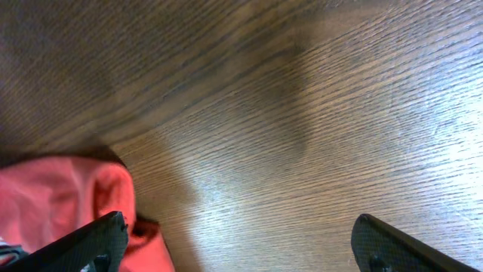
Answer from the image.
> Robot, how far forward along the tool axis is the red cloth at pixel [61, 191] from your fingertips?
3.5 inches
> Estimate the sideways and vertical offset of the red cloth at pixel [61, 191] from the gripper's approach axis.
5.7 inches to the left, 2.1 inches down
